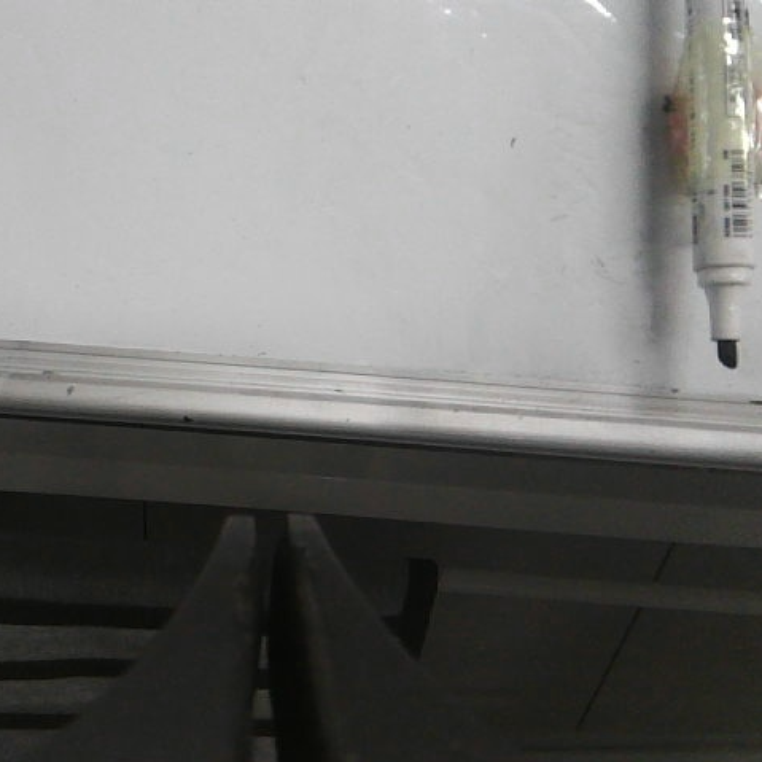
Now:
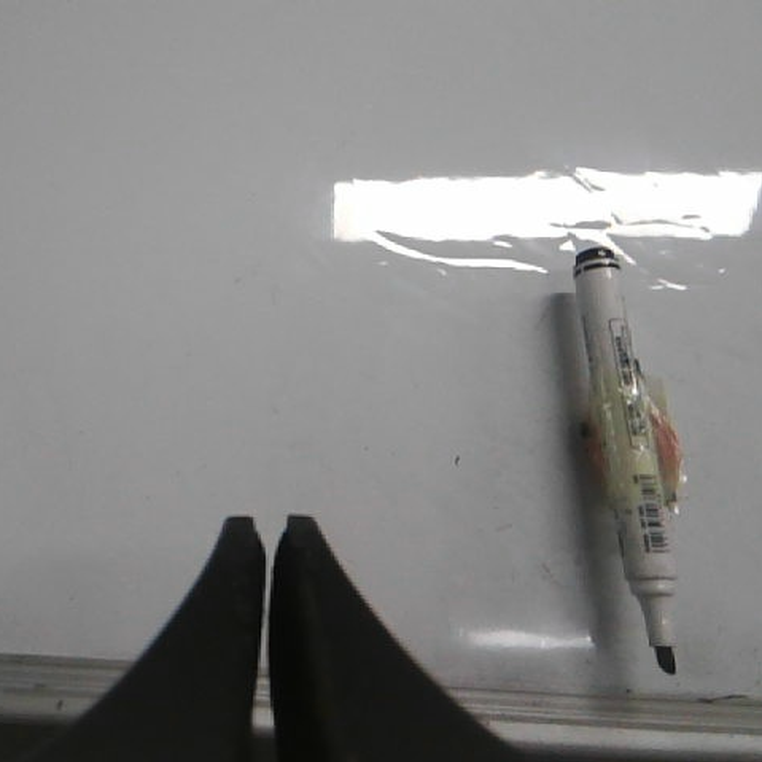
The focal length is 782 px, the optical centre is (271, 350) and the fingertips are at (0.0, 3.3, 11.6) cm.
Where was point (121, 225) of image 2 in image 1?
out of view
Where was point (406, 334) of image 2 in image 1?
out of view
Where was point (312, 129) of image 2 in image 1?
out of view
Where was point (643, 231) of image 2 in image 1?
out of view
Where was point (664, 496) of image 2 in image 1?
[755, 176]
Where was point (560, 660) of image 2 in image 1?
[604, 359]
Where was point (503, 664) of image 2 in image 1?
[541, 361]
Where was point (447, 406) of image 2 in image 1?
[508, 77]
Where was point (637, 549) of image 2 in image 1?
[714, 234]
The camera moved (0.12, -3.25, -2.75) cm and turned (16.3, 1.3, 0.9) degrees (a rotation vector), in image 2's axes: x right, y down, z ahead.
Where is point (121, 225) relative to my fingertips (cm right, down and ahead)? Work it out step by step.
Same point in image 1: out of view, so can't triangulate
Depth by eye ~ 29.2 cm
Right of the camera = (x - centre x) * depth / focal length = (121 - 271) * 29.2 / 782 = -5.6 cm
Down from the camera = (y - centre y) * depth / focal length = (225 - 350) * 29.2 / 782 = -4.7 cm
Offset = (right, down, depth) - fingertips = (-5.6, -4.7, 29.2) - (0.0, 3.3, 11.6) = (-5.6, -8.0, 17.6) cm
Between the fingers? no
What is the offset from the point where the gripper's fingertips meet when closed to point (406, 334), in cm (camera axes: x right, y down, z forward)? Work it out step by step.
Same point in image 1: out of view, so can't triangulate
Depth by eye ~ 27.9 cm
Right of the camera = (x - centre x) * depth / focal length = (406 - 271) * 27.9 / 782 = 4.8 cm
Down from the camera = (y - centre y) * depth / focal length = (334 - 350) * 27.9 / 782 = -0.6 cm
Offset = (right, down, depth) - fingertips = (4.8, -0.6, 27.9) - (0.0, 3.3, 11.6) = (4.8, -3.9, 16.3) cm
Between the fingers? no
